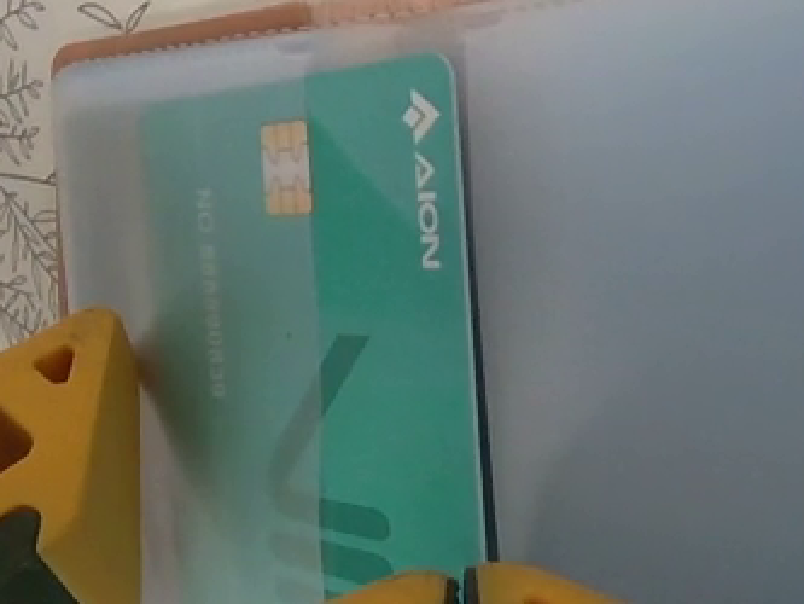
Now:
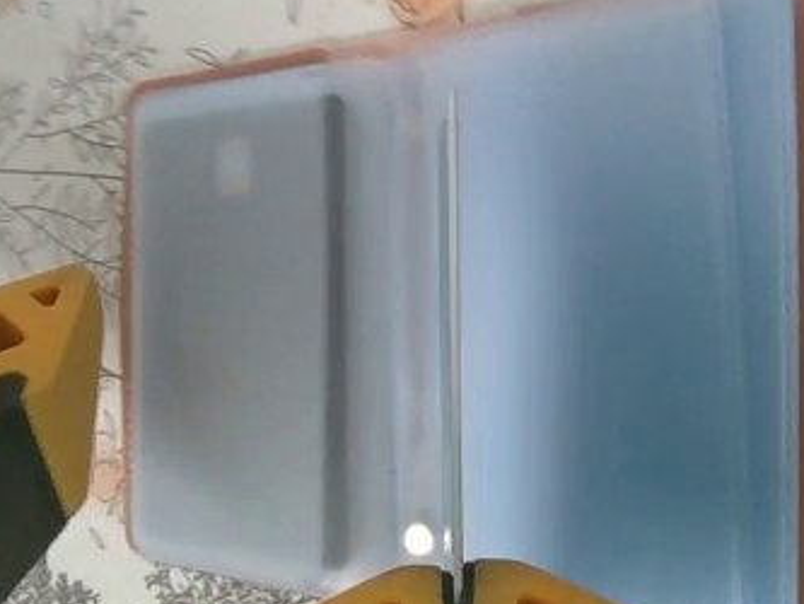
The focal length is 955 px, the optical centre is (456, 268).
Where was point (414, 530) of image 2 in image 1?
out of view
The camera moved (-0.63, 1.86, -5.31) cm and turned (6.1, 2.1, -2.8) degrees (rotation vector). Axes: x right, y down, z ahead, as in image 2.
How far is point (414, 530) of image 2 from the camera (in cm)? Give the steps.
Match in image 1: out of view, so can't triangulate
Depth: about 16.9 cm
